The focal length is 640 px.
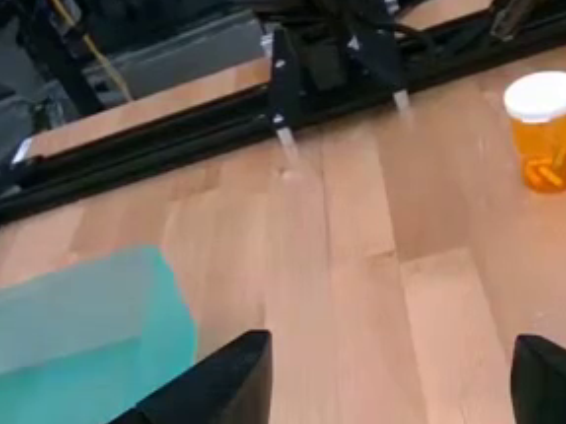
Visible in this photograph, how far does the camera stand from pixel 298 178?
1.744 ft

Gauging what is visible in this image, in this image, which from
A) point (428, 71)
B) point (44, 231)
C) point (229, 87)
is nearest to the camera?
point (428, 71)

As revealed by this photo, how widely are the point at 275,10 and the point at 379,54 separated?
0.336ft

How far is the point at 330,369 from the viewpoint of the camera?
370mm

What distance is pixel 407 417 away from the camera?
32.6 cm

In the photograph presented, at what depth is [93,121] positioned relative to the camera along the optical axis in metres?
0.755

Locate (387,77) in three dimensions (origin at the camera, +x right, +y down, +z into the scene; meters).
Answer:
(0.090, -0.114, 0.547)

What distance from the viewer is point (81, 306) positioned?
0.438 meters

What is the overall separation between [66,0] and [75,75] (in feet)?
0.811

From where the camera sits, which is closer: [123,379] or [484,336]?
[484,336]

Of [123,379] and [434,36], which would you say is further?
[434,36]

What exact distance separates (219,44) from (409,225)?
313.6cm

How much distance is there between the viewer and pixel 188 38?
361.5 centimetres

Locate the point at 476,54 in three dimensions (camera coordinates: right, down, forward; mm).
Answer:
(166, -135, 544)

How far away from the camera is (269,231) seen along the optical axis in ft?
1.617

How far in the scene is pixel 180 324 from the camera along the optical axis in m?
0.407

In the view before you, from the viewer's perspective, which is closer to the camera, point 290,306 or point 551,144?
point 551,144

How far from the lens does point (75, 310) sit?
1.446ft

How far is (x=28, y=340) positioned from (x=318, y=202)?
0.760ft

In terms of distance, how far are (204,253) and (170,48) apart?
10.757 feet

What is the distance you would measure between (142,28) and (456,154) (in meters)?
3.430

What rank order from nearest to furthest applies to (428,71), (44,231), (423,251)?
(423,251)
(428,71)
(44,231)

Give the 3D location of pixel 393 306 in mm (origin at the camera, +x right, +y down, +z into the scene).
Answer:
(68, 59, 387)
